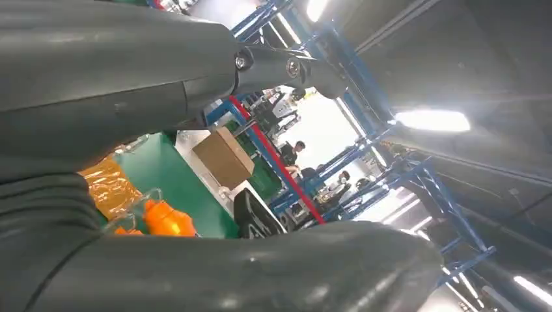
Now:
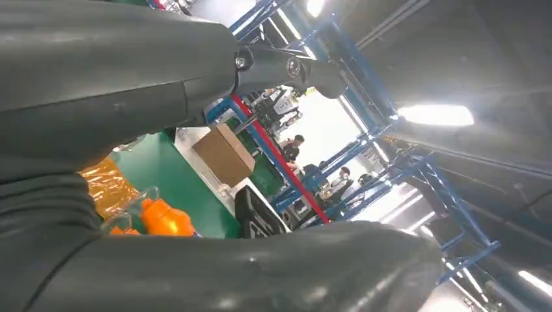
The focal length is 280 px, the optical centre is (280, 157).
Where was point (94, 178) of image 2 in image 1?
[99, 179]
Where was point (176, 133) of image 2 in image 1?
[177, 136]
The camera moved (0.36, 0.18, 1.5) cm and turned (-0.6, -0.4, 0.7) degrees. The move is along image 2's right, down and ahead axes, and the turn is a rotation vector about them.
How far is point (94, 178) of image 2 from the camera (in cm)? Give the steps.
Same point in image 1: (99, 179)
Lens distortion: small
With the camera's turn undone = (99, 179) rotated by (0.6, 0.4, -0.7) degrees = (102, 178)
Disparity in x = 102 − 94 = 8 px, too small to triangulate
Estimated depth ≈ 45.1 cm
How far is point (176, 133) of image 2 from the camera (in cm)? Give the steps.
Same point in image 1: (177, 136)
Lens distortion: small
With the camera's turn undone = (177, 136) rotated by (0.6, 0.4, -0.7) degrees = (179, 134)
Disparity in x = 179 − 176 = 3 px, too small to triangulate
Estimated depth ≈ 91.0 cm
